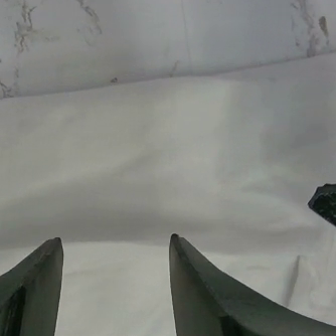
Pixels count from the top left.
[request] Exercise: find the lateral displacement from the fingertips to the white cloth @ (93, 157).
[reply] left by 1.3 centimeters
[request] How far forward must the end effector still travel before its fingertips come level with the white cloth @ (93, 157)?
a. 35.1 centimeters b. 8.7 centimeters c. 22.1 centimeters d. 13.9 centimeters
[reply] b
